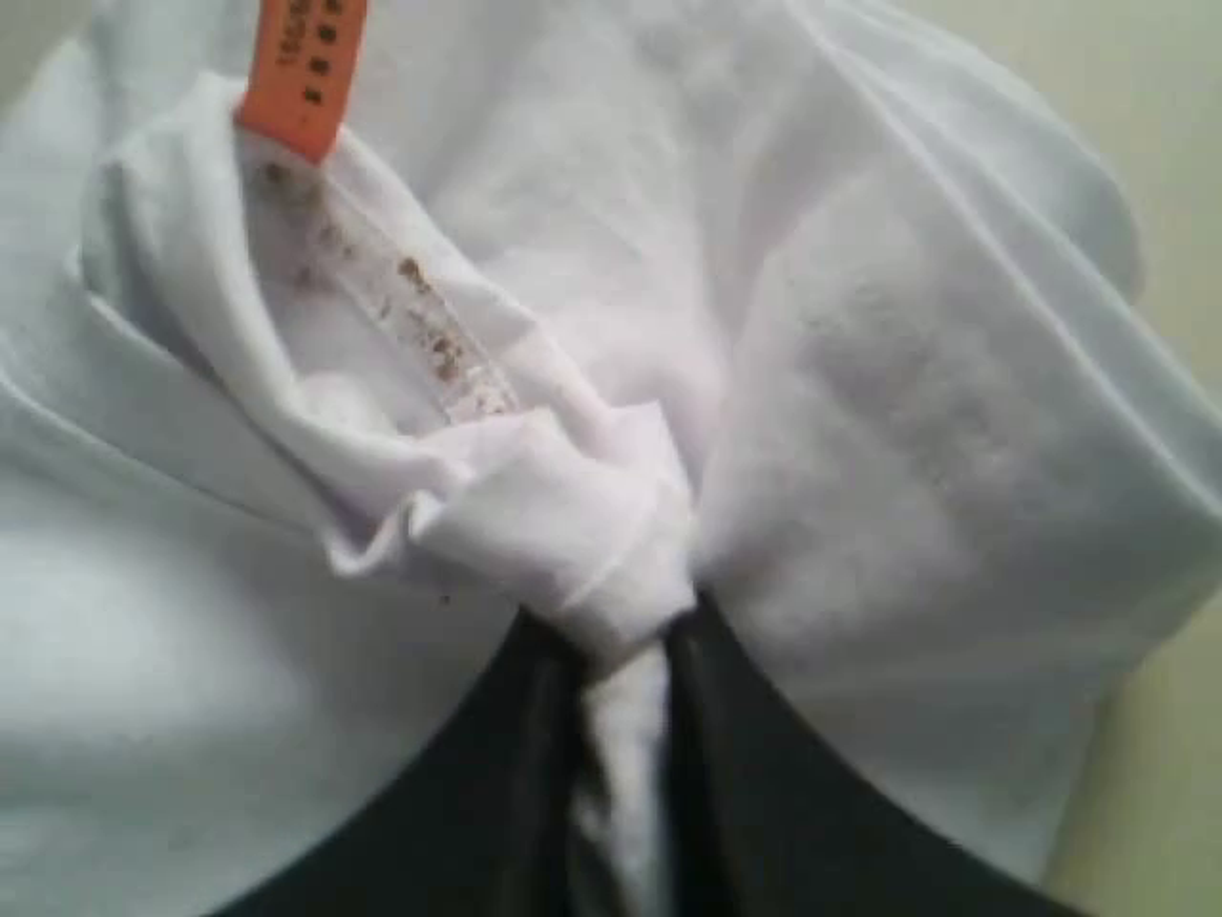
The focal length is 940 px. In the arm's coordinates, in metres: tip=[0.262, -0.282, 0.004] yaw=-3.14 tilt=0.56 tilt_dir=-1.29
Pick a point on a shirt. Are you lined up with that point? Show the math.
Shirt: at (573, 514)
Where the gripper would land: (620, 666)
Offset right in the picture ≈ -0.003 m
Offset up in the picture ≈ 0.018 m
Picture right, in the arm's axes = (cos(yaw), sin(yaw)) = (cos(-3.14), sin(-3.14)) = (-1.000, -0.002)
Picture up, in the arm's axes = (-sin(yaw), cos(yaw)) = (0.002, -1.000)
Move = offset right · picture right + offset up · picture up = -0.003 · (-1.000, -0.002) + 0.018 · (0.002, -1.000) = (0.003, -0.018) m
Target = tip + move = (0.262, -0.282) + (0.003, -0.018) = (0.265, -0.300) m
Length of the move = √(0.003² + (-0.018)²) = 0.018 m
Lined up (within 0.02 m)? 0.018 < 0.02, so yes
